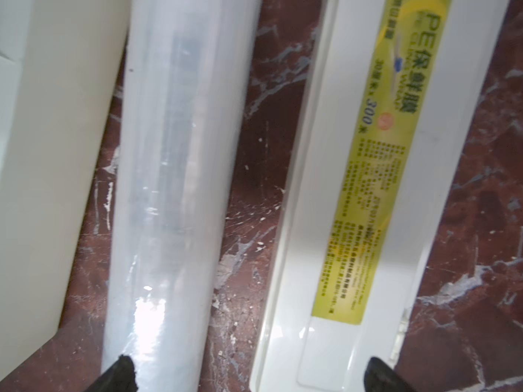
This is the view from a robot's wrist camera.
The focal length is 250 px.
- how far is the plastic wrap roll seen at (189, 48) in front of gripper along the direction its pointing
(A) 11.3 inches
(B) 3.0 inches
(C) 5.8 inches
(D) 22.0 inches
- B
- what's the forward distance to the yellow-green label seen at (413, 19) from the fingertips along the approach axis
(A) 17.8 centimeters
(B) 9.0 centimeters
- B
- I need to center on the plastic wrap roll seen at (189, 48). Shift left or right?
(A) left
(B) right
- A
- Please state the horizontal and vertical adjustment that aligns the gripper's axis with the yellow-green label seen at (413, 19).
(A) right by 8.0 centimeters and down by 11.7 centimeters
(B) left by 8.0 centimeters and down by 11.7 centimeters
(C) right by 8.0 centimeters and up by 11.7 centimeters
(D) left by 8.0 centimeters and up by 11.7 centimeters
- C
